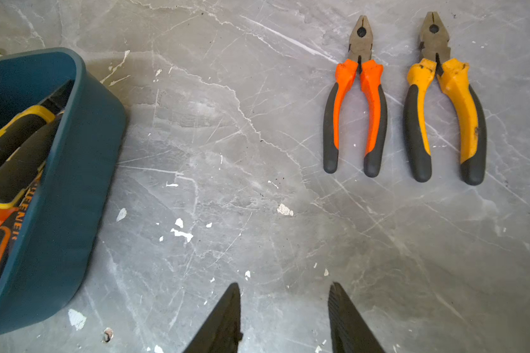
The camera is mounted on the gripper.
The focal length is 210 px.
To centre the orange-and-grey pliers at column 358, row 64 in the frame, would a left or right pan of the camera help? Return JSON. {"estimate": "right"}
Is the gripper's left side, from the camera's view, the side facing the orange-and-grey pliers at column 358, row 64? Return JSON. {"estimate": "no"}
